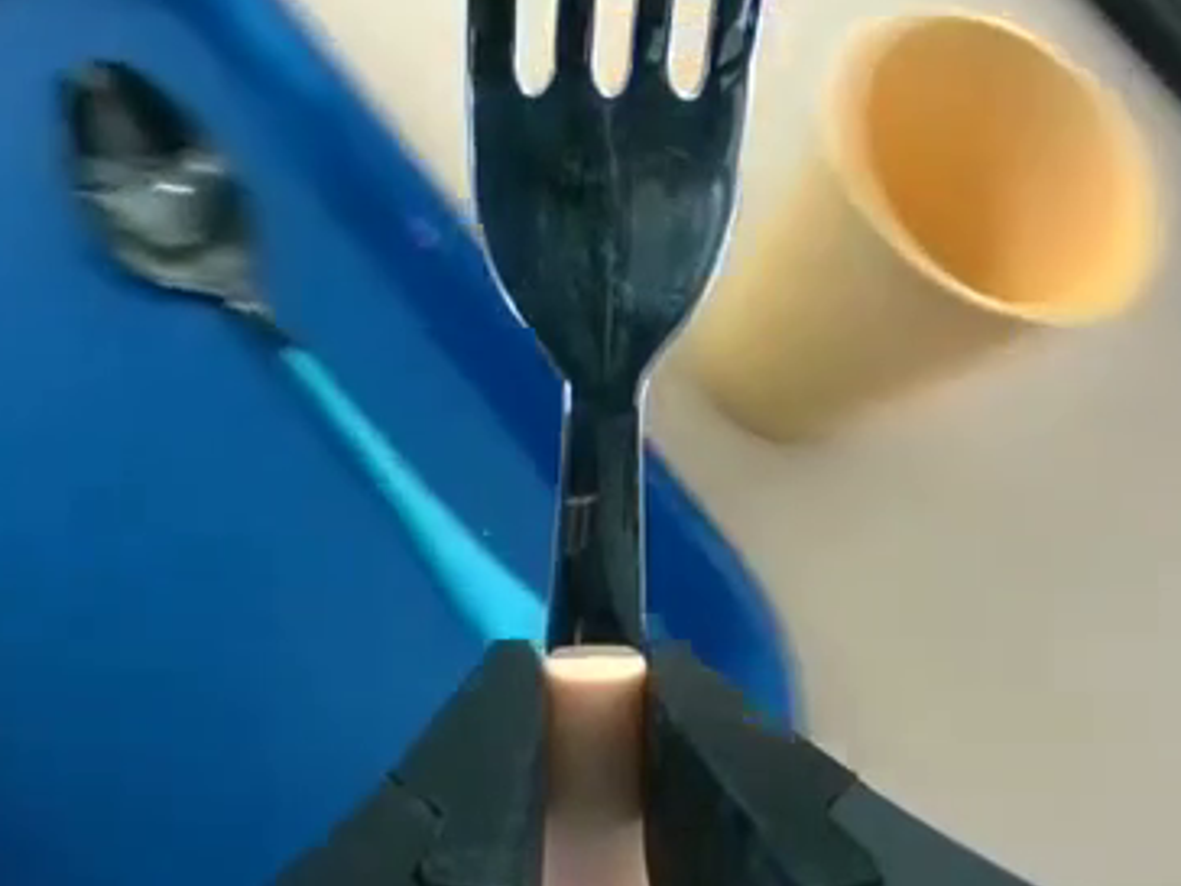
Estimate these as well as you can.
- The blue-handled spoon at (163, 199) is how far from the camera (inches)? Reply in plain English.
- The distance from the camera to the blue-handled spoon at (163, 199) is 11.6in.
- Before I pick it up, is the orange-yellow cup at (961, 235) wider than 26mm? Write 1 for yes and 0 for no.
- 1
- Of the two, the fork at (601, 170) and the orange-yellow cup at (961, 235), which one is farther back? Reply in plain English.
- For the fork at (601, 170) versus the orange-yellow cup at (961, 235), the deeper object is the orange-yellow cup.
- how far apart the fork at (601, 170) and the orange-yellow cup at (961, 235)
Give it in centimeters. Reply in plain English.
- The straight-line distance between the fork at (601, 170) and the orange-yellow cup at (961, 235) is 20.7cm.
